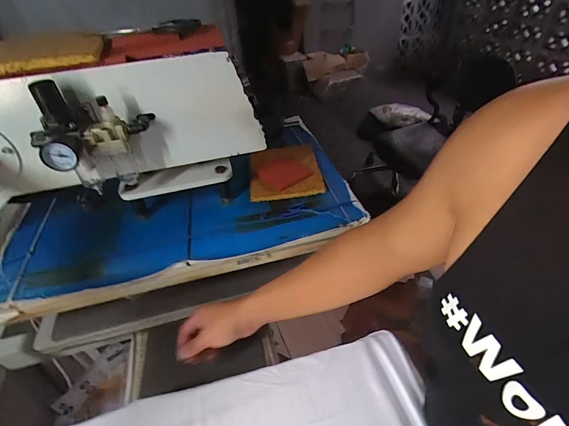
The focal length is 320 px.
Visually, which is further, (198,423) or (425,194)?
(198,423)

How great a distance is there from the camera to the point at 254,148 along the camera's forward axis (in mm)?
541

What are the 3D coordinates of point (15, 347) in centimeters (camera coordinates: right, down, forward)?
(-56.2, 28.1, 66.5)

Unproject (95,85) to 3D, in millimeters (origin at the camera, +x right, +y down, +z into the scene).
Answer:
(-245, -165, 411)

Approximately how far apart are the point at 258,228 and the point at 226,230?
0.053 m

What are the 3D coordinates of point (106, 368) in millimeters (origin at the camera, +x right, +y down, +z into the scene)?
(-563, 494, 1010)

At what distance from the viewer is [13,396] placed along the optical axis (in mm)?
850

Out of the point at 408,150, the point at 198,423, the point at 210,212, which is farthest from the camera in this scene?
the point at 408,150

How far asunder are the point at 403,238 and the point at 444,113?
1.945 metres

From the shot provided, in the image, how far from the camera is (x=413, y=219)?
13.25 inches

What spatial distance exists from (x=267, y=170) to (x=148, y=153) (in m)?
0.228

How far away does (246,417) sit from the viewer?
42.4 cm

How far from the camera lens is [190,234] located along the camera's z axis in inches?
20.33

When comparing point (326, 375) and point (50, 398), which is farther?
point (50, 398)

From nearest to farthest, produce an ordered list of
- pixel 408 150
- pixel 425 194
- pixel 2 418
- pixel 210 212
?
pixel 425 194 → pixel 210 212 → pixel 2 418 → pixel 408 150

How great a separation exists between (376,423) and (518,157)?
37.2 centimetres

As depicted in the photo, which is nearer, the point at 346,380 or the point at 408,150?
the point at 346,380

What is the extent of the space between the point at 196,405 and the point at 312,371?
0.166m

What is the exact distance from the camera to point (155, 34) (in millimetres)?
444

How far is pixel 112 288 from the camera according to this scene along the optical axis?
18.90 inches

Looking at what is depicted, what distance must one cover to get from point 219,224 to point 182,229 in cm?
6.0

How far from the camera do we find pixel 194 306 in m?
0.590

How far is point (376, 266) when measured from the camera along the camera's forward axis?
0.419 m
